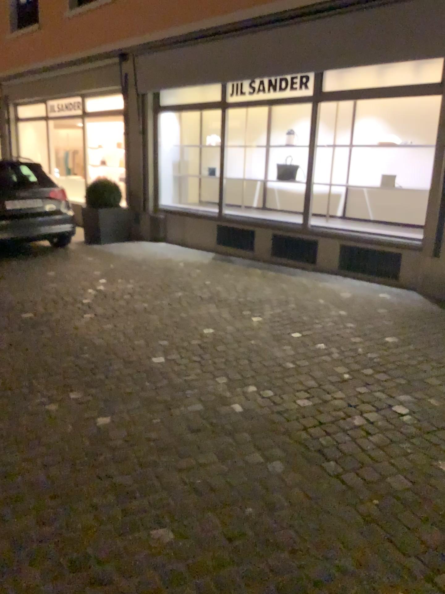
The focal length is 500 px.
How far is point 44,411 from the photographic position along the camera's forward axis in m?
2.83

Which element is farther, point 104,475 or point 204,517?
point 104,475

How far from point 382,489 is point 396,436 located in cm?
46

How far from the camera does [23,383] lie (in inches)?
126

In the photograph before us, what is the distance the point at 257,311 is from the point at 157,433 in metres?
2.16

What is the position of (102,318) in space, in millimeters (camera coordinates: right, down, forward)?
(-1062, 243, 4410)

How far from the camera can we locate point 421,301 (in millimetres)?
4922

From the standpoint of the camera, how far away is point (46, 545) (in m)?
1.82

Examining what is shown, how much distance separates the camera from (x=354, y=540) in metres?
1.86

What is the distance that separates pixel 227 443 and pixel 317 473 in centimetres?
48

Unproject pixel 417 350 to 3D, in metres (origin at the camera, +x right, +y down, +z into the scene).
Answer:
(1.45, 0.44, 3.69)

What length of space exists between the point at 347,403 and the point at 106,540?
5.21 feet

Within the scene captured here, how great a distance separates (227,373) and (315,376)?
581mm

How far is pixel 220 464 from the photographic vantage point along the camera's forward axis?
233 cm

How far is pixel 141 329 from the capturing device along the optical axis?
413 centimetres

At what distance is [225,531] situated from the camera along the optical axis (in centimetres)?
190

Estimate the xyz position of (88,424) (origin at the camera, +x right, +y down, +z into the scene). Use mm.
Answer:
(-717, 720, 2668)

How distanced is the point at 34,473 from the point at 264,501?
104 cm

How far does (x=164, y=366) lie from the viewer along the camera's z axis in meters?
3.43
